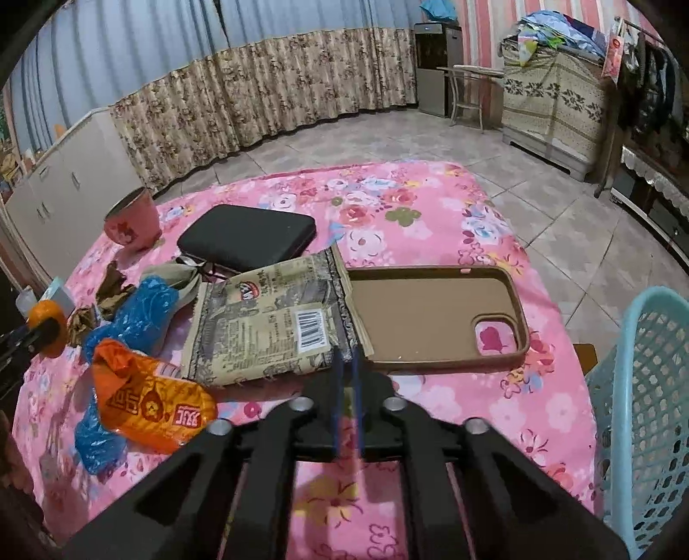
the depth at the spot at pixel [440, 191] (meters)?
0.265 m
How far off is the spot at pixel [228, 384] from whoever took this picture (meters)?
0.139 m
Could you tell me how far apart the spot at pixel [228, 384] and the spot at pixel [388, 409] really are (meters)?
0.107 m
Give me the depth of the spot at pixel [388, 409]. Use meters.
0.076 m
How far away does the spot at pixel [319, 104] sit from the point where this was shot (meters)?
2.038 m
